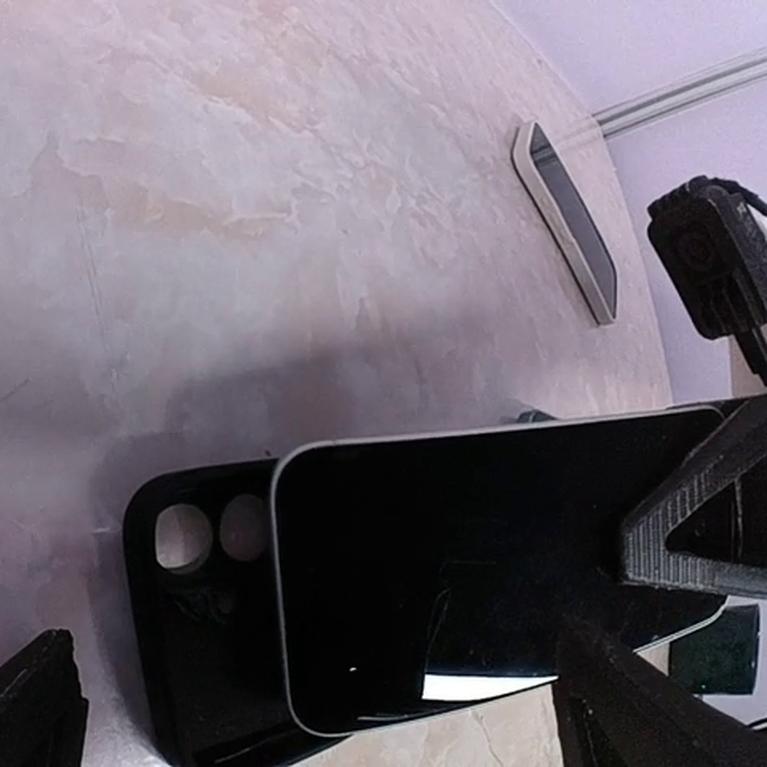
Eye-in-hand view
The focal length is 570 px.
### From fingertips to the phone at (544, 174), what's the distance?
335 mm away.

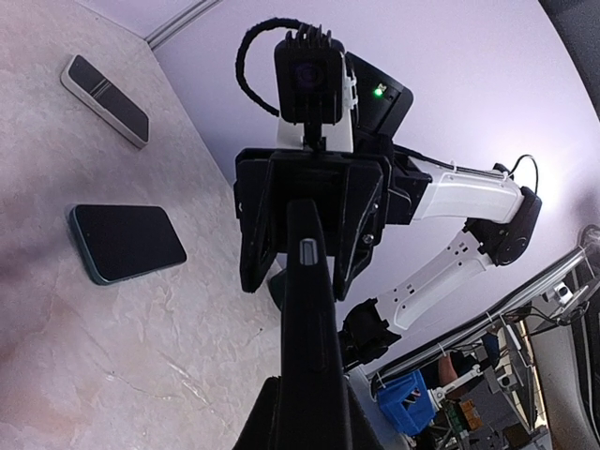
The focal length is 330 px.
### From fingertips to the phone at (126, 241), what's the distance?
242 mm away.

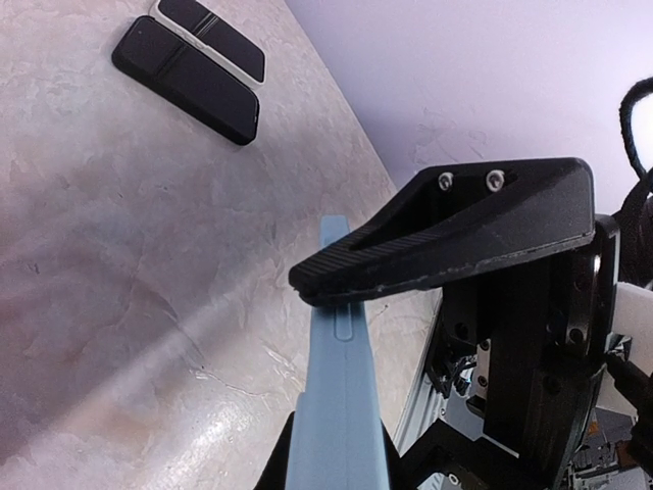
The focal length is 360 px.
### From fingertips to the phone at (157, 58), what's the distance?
290 mm away.

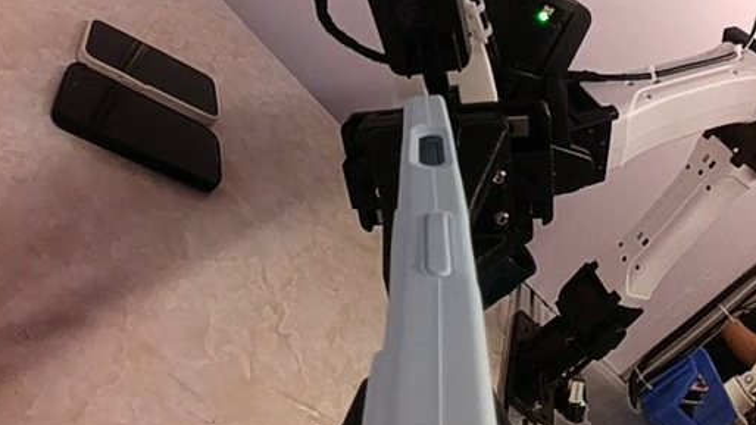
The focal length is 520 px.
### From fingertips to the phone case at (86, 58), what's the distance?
410 mm away.

